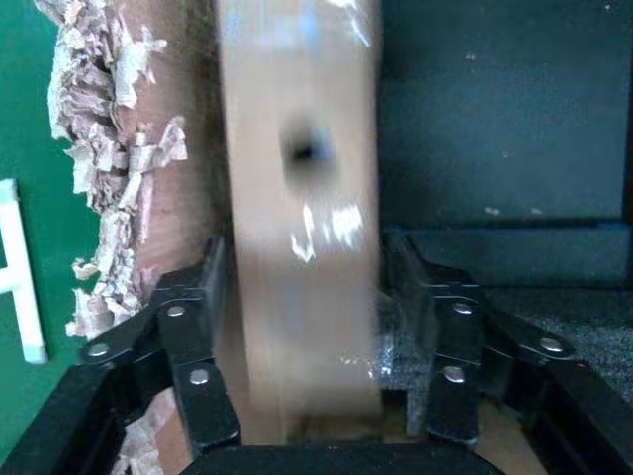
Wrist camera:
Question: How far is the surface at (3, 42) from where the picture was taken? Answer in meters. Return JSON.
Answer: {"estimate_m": 0.323}

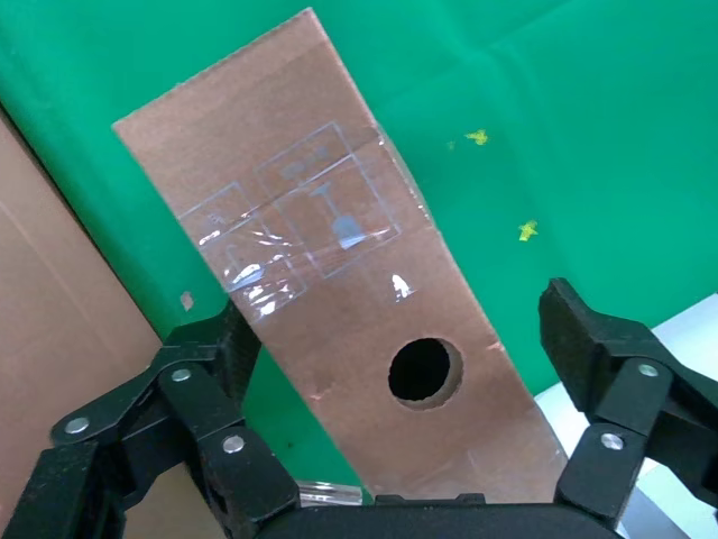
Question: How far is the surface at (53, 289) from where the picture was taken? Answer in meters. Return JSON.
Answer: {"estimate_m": 0.278}

